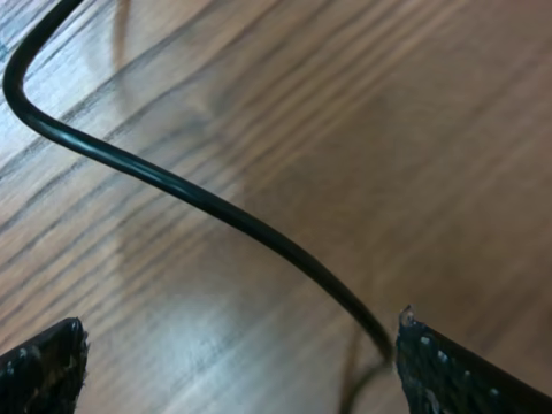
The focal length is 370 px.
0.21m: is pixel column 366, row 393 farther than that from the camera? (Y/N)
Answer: N
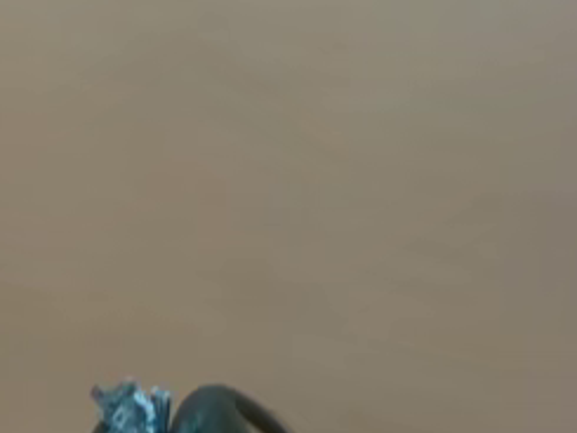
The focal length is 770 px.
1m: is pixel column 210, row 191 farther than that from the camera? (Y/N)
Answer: N
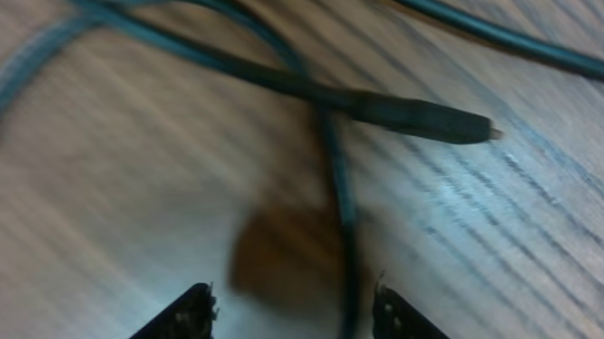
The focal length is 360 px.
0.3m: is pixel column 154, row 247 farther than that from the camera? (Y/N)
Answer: N
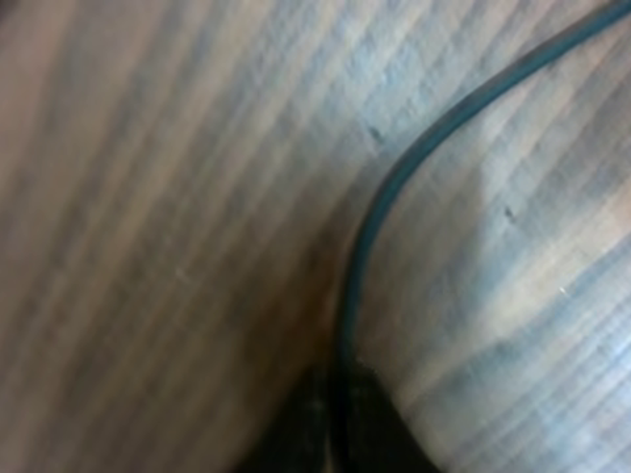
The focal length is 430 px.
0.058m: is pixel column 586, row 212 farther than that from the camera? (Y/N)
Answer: Y
